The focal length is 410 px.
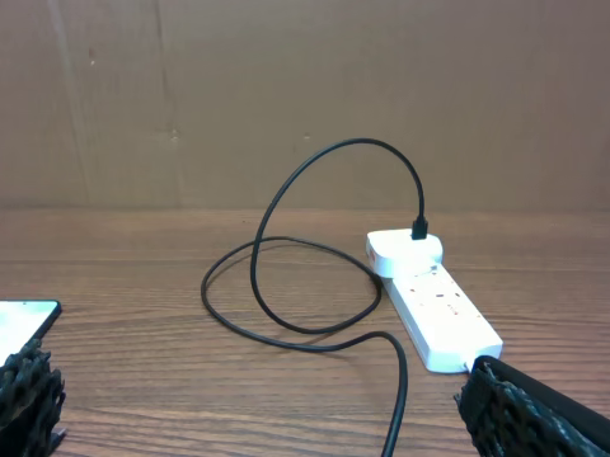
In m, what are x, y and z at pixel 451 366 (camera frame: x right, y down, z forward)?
(0.115, 0.109, 0.337)

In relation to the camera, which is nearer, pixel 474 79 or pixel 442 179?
pixel 474 79

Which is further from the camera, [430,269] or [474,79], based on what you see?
[474,79]

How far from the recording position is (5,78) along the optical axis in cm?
53.4

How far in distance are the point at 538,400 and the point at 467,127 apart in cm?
55.6

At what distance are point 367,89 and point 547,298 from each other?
0.323m

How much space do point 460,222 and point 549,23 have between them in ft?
0.861

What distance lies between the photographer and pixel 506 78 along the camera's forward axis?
54.9cm

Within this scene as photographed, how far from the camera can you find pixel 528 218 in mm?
605

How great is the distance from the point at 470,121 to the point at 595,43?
6.30 inches

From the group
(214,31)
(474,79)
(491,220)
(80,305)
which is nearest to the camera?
(80,305)

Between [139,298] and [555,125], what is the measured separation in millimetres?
571

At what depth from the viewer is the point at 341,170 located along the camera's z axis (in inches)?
23.74

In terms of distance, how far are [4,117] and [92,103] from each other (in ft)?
0.455

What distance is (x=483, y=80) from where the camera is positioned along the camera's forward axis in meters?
0.550

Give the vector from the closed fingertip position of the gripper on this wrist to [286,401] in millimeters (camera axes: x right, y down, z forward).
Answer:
(-6, 96, 215)

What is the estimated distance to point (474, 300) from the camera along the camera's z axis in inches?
16.90

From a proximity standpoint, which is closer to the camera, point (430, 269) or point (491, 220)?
point (430, 269)

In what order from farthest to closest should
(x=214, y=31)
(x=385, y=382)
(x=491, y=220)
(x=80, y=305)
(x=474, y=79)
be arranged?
(x=491, y=220), (x=474, y=79), (x=214, y=31), (x=80, y=305), (x=385, y=382)

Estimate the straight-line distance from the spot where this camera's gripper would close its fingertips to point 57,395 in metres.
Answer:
0.048

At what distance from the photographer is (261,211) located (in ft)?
2.024

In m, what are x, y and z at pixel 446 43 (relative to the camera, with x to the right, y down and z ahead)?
(0.176, -0.231, 0.529)

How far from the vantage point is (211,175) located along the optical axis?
60.2cm

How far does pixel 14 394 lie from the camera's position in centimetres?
7.1

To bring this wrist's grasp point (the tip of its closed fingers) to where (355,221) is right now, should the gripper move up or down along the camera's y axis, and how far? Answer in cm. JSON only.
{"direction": "up", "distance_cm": 4.4}

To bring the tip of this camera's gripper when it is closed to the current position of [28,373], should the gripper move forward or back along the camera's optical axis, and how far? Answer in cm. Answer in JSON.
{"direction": "back", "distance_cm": 1.8}

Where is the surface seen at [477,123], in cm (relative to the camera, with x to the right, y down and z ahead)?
(23.0, -14.1, 57.4)
